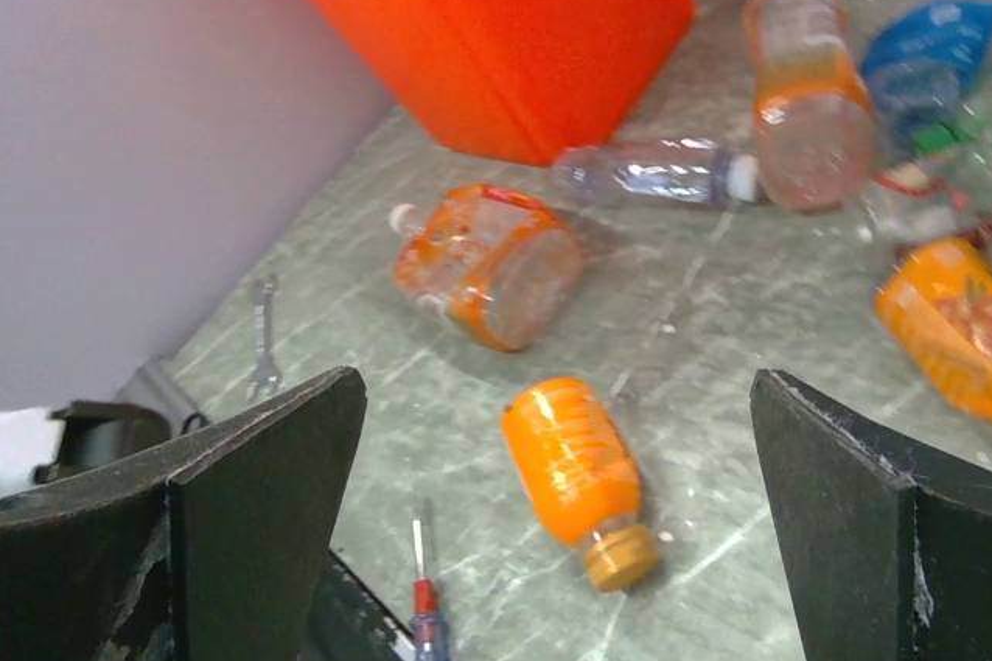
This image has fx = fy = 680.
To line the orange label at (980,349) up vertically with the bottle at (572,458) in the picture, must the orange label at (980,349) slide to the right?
no
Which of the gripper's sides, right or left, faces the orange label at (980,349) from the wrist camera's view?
right
